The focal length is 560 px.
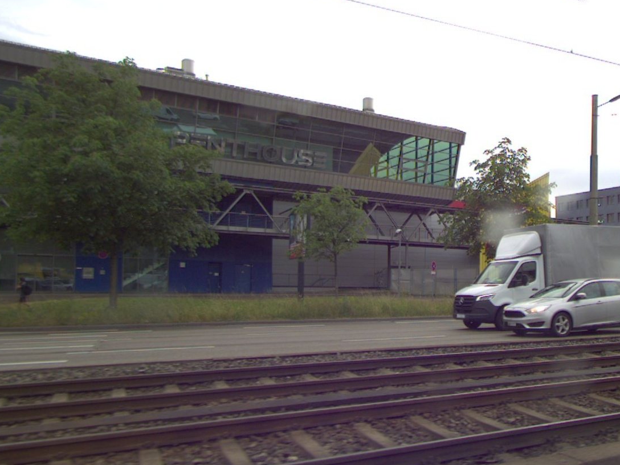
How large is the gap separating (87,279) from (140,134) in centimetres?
2047

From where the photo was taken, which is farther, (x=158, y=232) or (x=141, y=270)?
(x=141, y=270)

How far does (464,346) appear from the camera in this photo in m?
10.6

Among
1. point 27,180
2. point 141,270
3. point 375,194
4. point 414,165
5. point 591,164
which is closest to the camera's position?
point 27,180

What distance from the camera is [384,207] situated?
4755 centimetres

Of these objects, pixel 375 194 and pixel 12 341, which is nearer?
pixel 12 341

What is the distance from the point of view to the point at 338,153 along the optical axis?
48.8 m

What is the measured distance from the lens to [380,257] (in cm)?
5493

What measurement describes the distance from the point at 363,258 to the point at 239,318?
32443 millimetres

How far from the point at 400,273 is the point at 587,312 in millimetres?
31263

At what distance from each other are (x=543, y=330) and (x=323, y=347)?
21.8 ft

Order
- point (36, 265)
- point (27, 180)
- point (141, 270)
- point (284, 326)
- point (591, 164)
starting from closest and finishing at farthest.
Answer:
point (284, 326)
point (27, 180)
point (591, 164)
point (36, 265)
point (141, 270)

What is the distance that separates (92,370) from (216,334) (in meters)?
6.55

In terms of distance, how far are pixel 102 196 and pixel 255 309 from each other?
6.93m

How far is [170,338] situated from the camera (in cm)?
1427

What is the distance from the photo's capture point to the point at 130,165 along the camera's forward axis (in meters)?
23.3

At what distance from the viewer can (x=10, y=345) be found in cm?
1356

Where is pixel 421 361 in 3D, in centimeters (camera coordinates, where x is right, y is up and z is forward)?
(192, -213, 938)

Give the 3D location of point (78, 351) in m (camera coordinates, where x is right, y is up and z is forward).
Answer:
(-4.46, -2.25, 11.75)

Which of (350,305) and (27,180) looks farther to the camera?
(350,305)

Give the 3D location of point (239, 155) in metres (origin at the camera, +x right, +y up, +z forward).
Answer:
(-5.35, 5.75, 45.72)

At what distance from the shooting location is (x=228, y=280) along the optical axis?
45365 millimetres

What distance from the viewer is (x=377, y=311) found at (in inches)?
941
